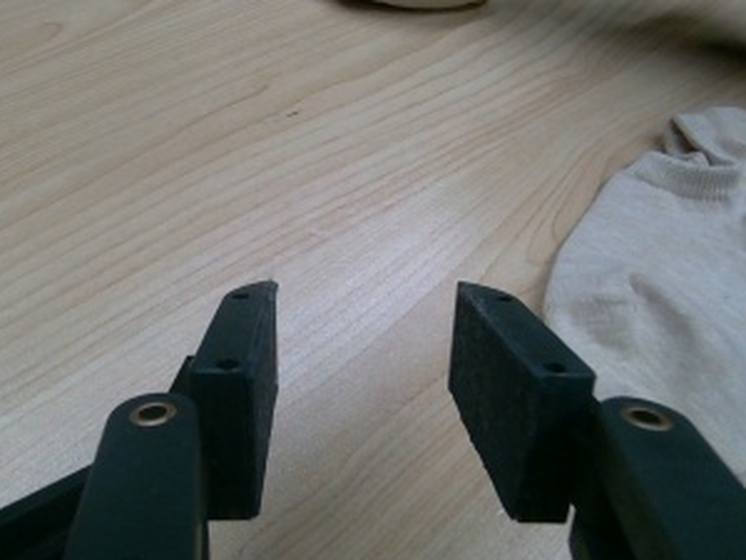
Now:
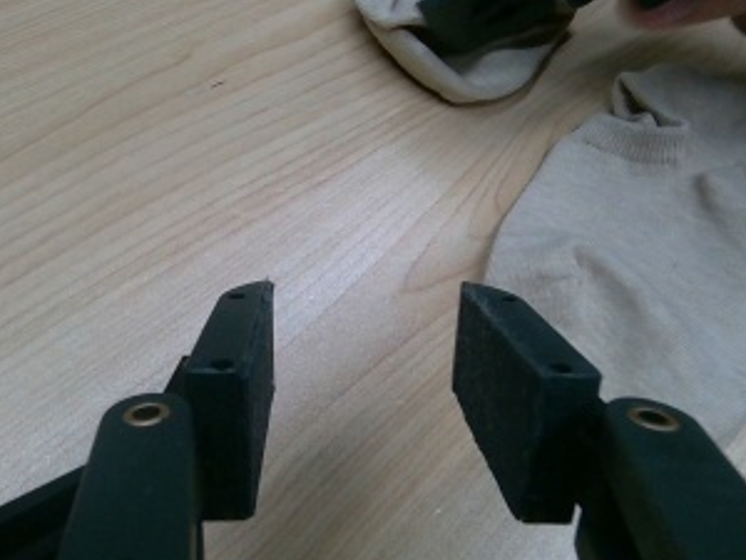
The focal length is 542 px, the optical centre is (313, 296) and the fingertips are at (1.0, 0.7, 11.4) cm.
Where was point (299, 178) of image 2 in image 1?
[369, 201]
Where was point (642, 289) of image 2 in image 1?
[696, 317]
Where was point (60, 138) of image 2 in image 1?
[153, 157]
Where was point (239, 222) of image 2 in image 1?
[315, 240]
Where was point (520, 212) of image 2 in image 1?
[577, 241]
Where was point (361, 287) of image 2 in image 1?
[428, 303]
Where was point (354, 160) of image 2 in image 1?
[419, 187]
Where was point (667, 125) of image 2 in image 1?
[719, 165]
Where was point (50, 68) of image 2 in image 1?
[143, 95]
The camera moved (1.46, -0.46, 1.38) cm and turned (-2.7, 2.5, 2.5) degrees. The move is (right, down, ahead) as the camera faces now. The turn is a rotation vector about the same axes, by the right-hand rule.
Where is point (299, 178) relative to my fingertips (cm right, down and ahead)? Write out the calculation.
Same point in image 1: (369, 201)
Lens distortion: small
With the camera's turn undone = (369, 201) rotated by (2.7, -2.5, -2.5) degrees = (341, 173)
Disparity in x = 341 - 299 = 42 px
Pixels from centre = 341 - 313 = 28 px
Depth = (focal length * move right - pixels from centre * move ahead) / disparity = (542 * 1.46 - 28 * 1.38) / 42 = (791.32 - 38.64) / 42 = 752.68 / 42 = 17.9 cm
Right of the camera = (x - centre x) * depth / focal length = (299 - 313) * 17.9 / 542 = -0.5 cm
Down from the camera = (y - centre y) * depth / focal length = (178 - 296) * 17.9 / 542 = -3.9 cm
From the fingertips = (right, down, depth) - fingertips = (-0.5, -3.9, 17.9) - (1.0, 0.7, 11.4) = (-1.5, -4.6, 6.5) cm
Is that point where the fingertips would close? no
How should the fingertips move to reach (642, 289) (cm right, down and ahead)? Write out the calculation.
Same point in image 1: (696, 317)
Lens distortion: small
With the camera's turn undone = (696, 317) rotated by (2.7, -2.5, -2.5) degrees = (662, 275)
Disparity in x = 662 - 642 = 20 px
Pixels from centre = 662 - 313 = 349 px
Depth = (focal length * move right - pixels from centre * move ahead) / disparity = (542 * 1.46 - 349 * 1.38) / 20 = (791.32 - 481.62) / 20 = 309.7 / 20 = 15.5 cm
Right of the camera = (x - centre x) * depth / focal length = (642 - 313) * 15.5 / 542 = 9.4 cm
Down from the camera = (y - centre y) * depth / focal length = (289 - 296) * 15.5 / 542 = -0.2 cm
From the fingertips = (right, down, depth) - fingertips = (9.4, -0.2, 15.5) - (1.0, 0.7, 11.4) = (8.4, -0.9, 4.1) cm
Is that point where the fingertips would close? no
